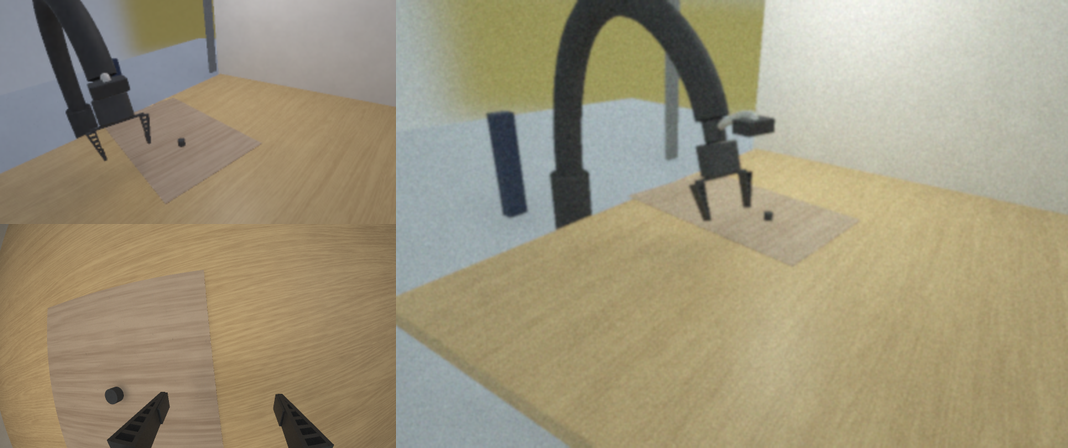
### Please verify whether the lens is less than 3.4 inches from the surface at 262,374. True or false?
false

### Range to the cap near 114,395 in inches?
8.2 inches

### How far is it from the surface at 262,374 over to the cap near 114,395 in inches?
7.1 inches

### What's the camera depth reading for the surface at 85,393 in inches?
9.2 inches

